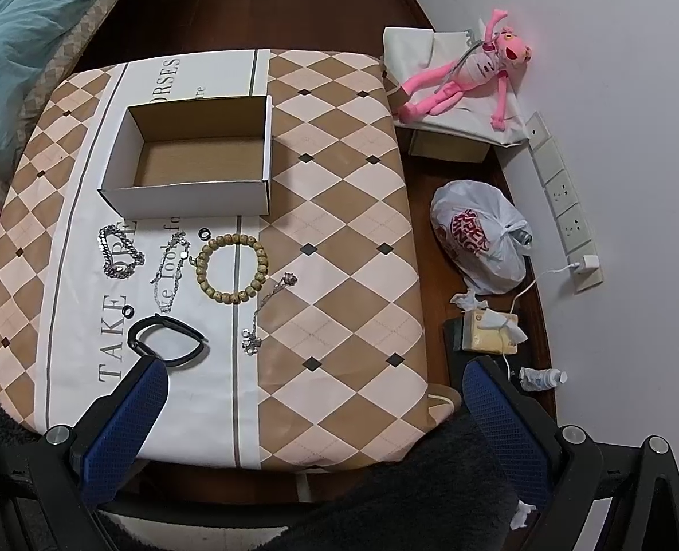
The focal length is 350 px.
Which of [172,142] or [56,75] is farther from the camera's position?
[56,75]

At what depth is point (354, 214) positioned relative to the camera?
394 mm

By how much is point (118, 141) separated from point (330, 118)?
0.886 feet

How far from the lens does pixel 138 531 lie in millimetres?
264

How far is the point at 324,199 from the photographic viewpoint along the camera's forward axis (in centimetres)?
39.5

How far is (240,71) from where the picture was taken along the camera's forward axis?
0.447 meters

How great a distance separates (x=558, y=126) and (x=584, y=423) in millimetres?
677

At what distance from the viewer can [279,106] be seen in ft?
1.419

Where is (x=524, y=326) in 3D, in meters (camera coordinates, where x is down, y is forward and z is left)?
(0.139, 0.836, -0.489)

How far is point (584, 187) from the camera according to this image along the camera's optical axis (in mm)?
608

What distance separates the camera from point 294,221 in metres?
0.382

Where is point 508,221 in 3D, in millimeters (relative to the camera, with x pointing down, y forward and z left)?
(-121, 744, -392)

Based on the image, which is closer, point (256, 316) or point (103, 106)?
point (256, 316)

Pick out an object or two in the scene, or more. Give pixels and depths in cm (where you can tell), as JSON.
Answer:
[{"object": "chunky silver chain", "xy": [119, 254]}, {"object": "open white cardboard box", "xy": [187, 198], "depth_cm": 32.6}, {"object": "thin silver chain", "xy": [169, 270]}, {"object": "wooden bead bracelet", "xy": [232, 268]}, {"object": "pink plush toy", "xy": [467, 81], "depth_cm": 79.2}, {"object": "black smartwatch", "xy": [169, 339], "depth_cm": 32.4}]

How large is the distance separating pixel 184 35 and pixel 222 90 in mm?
1032

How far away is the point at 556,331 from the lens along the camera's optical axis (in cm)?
73.8

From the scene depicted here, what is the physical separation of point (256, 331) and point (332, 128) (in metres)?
0.271
